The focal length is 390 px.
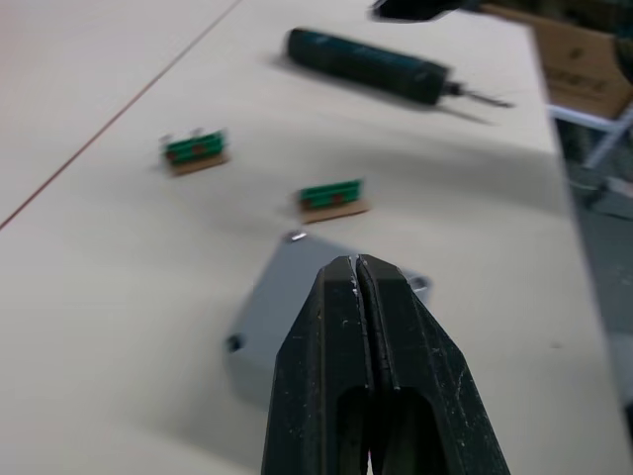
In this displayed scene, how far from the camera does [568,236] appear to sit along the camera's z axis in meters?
0.315

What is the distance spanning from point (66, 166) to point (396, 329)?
31.0 cm

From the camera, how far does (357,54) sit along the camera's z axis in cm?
37.7

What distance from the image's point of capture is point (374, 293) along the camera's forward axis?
2.87 inches

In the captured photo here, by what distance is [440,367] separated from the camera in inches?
2.42

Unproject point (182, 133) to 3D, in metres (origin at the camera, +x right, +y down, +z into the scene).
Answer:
(-0.115, -0.088, 0.331)

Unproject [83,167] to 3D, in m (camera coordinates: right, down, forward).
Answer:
(-0.177, -0.052, 0.292)

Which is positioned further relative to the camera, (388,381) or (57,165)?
(57,165)

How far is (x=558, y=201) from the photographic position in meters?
0.341

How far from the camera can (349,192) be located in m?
0.277

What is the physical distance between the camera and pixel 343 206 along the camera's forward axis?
11.16 inches

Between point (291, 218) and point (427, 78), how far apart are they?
7.95 inches

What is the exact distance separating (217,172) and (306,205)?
8.4 cm

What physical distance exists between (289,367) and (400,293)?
0.025 meters

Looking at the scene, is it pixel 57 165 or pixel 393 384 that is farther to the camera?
pixel 57 165

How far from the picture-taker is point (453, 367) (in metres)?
0.062

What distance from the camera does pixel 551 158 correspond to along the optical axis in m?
0.378

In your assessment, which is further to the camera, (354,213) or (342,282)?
(354,213)

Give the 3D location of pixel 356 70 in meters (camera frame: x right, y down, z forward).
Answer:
(0.038, -0.162, 0.382)

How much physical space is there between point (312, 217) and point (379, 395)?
220 mm

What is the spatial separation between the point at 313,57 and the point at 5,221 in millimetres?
296
